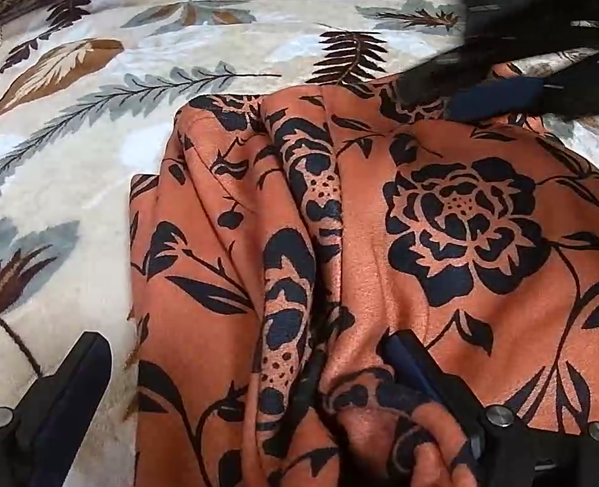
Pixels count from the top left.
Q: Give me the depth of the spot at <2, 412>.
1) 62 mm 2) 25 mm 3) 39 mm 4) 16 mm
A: 1) 62 mm
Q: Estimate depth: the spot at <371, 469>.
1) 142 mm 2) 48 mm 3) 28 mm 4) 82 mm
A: 4) 82 mm
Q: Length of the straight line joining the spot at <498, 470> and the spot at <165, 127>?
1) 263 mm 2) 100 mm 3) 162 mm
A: 1) 263 mm
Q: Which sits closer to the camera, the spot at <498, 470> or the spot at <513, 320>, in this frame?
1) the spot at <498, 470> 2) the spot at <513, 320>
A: 1) the spot at <498, 470>
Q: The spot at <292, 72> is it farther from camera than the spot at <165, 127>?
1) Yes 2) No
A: 1) Yes
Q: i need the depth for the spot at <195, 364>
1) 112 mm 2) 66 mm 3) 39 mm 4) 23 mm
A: 1) 112 mm
